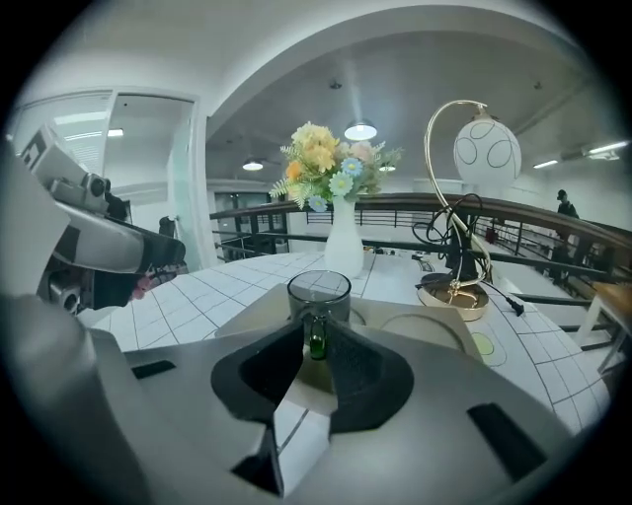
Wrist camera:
(1) In this picture, how far from the camera is point (397, 152)?
A: 10.0 inches B: 5.2 inches
Solution: A
(2) Who is nearer to the camera, point (345, 242) or point (240, 124)?
A: point (240, 124) B: point (345, 242)
Solution: B
(3) what is distance of point (295, 262) to the camera
A: 9.1 inches B: 19.1 inches C: 4.4 inches
Solution: B
(4) What's the distance to point (366, 289) from the camera position?
A: 12.1 inches B: 26.4 inches C: 2.6 inches D: 5.6 inches
Solution: A
(5) Which is nearer in depth, point (187, 218) or point (356, 291)?
A: point (356, 291) B: point (187, 218)
Solution: A
(6) Give the 3D distance separating point (345, 242) and point (295, 262).
A: 17.6 inches B: 8.2 inches
Solution: B
(7) Measure the straight-line distance from point (240, 124) to point (187, 218).
A: 98.1 inches B: 49.3 inches
Solution: A
